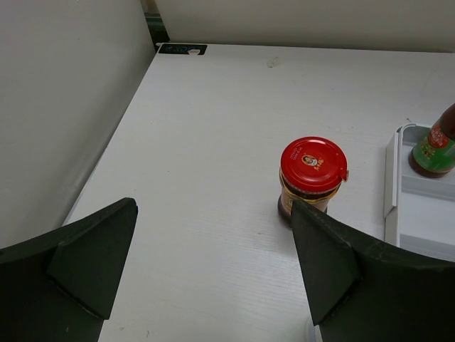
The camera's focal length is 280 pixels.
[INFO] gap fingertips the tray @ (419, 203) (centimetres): 35.2
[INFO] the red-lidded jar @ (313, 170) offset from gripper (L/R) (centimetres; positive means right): 9.7
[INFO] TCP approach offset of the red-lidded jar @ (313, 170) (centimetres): 9.8
